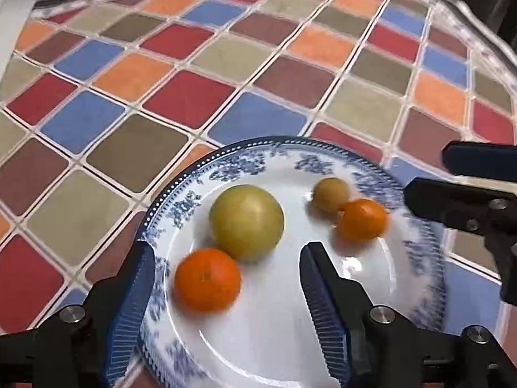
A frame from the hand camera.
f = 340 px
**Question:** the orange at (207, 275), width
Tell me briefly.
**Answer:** I'd put it at 3.9 cm.

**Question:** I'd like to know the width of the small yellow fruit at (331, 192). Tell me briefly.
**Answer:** It measures about 2.7 cm.

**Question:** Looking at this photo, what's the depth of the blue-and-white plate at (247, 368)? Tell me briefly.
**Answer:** I'd say 17.8 cm.

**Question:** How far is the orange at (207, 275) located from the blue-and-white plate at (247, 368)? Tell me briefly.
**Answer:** Best guess: 6.4 cm.

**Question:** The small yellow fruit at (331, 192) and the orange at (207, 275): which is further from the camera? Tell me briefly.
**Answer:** The small yellow fruit is the farther one.

